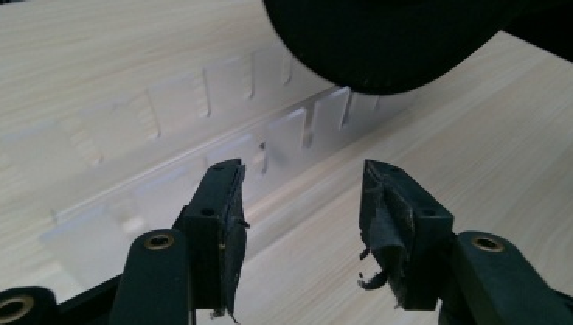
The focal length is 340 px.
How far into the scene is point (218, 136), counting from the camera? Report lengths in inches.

10.4 inches

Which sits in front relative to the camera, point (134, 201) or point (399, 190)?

Point (399, 190)

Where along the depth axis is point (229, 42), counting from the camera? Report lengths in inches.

14.8 inches

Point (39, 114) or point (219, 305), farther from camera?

Point (39, 114)

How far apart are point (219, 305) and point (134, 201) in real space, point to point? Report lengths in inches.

3.6 inches

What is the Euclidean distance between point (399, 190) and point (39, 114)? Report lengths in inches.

11.9 inches

